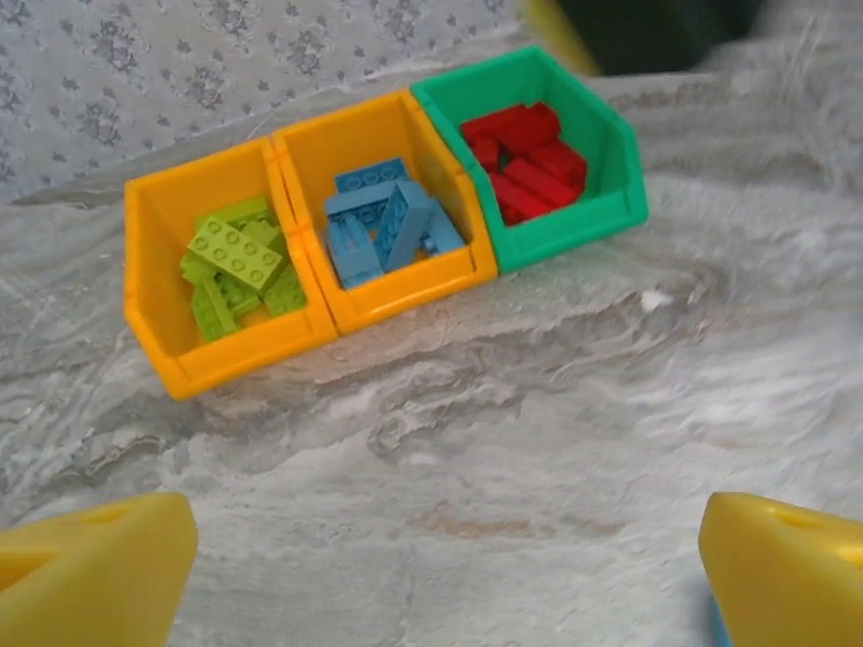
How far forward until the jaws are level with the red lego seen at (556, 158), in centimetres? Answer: Close to 38.0cm.
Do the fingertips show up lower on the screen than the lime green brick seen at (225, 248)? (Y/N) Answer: Y.
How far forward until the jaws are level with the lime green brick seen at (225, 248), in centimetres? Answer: Close to 31.5cm.
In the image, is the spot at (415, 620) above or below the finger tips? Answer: The spot at (415, 620) appears below the finger tips in the image.
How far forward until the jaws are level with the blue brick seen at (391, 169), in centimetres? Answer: Close to 40.5cm.
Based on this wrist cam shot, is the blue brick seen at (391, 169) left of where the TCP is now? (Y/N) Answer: Y
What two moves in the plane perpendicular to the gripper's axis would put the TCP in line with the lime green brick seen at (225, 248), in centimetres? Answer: To center the lime green brick seen at (225, 248) on the tool axis, the gripper moves 16.6cm to the left and 4.9cm down.
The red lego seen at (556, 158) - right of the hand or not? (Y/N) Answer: Y
